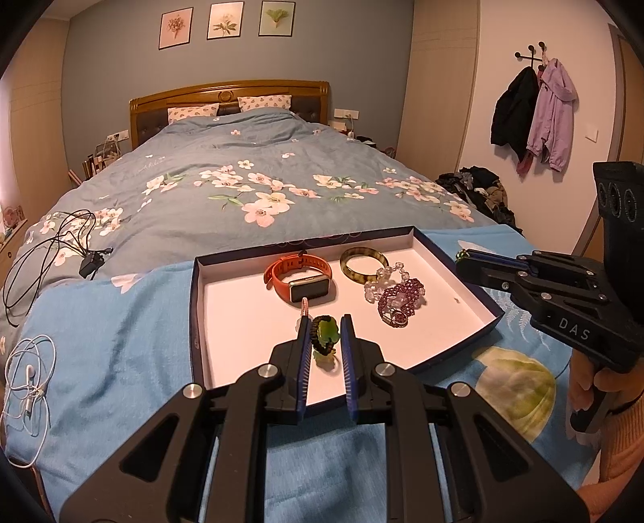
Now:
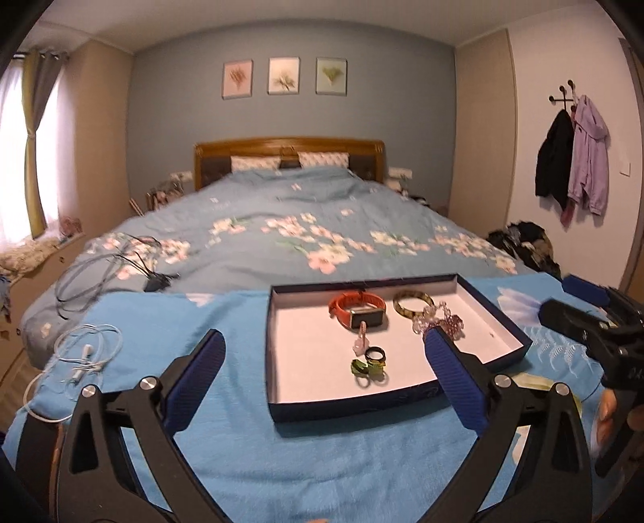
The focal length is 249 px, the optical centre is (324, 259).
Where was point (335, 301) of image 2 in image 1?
[271, 268]
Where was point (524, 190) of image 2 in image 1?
[478, 136]
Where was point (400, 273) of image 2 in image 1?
[347, 222]
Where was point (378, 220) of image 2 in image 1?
[322, 163]
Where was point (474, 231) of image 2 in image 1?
[425, 174]
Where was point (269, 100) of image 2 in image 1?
[208, 46]
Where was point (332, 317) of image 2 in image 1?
[269, 288]
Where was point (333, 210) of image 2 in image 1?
[274, 154]
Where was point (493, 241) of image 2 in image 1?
[444, 184]
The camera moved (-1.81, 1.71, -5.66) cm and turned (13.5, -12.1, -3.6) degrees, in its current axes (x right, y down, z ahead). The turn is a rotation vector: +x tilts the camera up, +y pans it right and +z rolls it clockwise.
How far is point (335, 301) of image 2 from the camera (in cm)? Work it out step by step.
In image 1: (271, 268)
Lens distortion: small
Corrected for the turn = (271, 268) rotated by (-13.5, 12.1, 3.6) degrees = (321, 326)
Shift in y = 326 - 301 = 25 px
Pixels from centre = 326 - 259 = 67 px
Depth = (focal length * move down - pixels from centre * move ahead) / shift = (249 * 1.71 - 67 * (-5.66)) / 25 = (425.79 - (-379.22)) / 25 = 805.01 / 25 = 32.2 cm
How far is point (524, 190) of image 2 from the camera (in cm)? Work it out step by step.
In image 1: (478, 136)
Lens distortion: too large to triangulate
Estimated depth ≈ 139.8 cm
